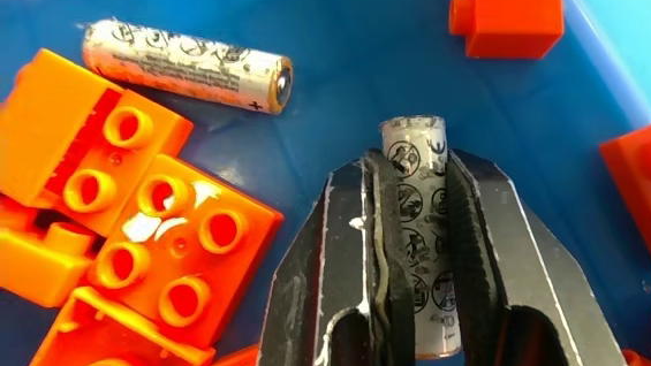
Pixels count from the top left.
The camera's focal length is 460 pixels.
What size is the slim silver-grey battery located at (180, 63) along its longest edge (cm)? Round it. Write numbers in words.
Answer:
five centimetres
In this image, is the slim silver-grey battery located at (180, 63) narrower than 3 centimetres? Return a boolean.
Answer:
true
